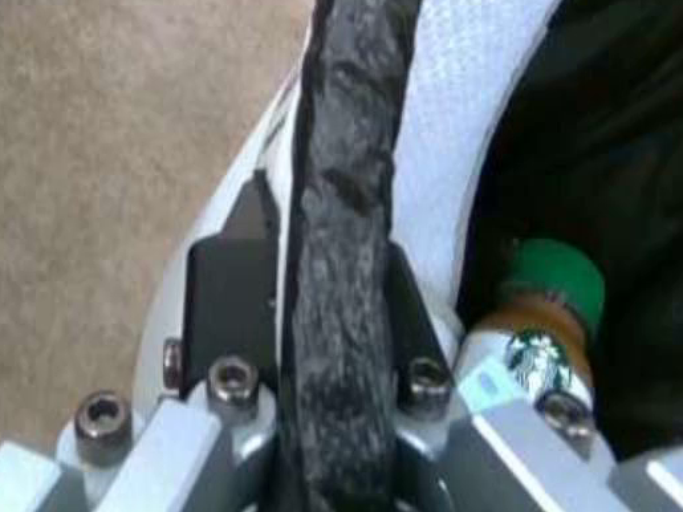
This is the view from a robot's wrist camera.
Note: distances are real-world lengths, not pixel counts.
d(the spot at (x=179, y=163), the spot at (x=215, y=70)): 0.096 m
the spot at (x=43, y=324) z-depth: 0.450 m
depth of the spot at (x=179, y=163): 0.559 m
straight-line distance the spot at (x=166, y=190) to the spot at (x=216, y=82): 0.114 m
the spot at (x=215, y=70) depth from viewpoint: 0.617 m
